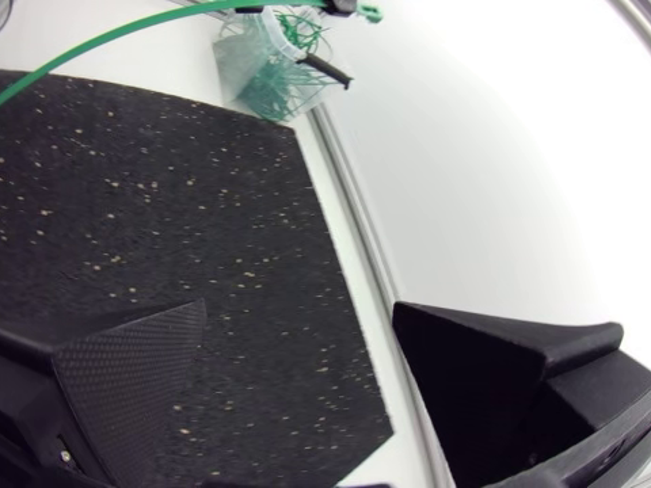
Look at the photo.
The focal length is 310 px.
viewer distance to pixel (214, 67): 0.493 m.
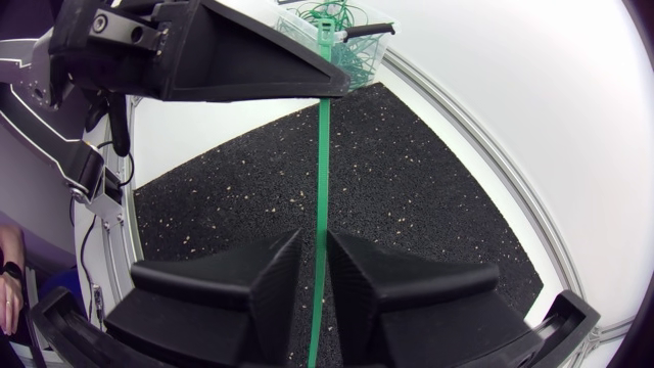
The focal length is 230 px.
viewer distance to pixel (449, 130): 0.459 m.
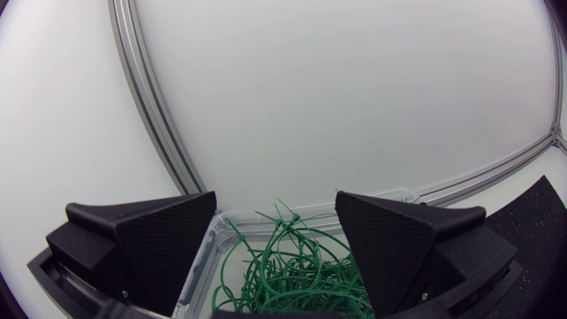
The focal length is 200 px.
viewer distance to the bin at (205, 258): 0.229 m.
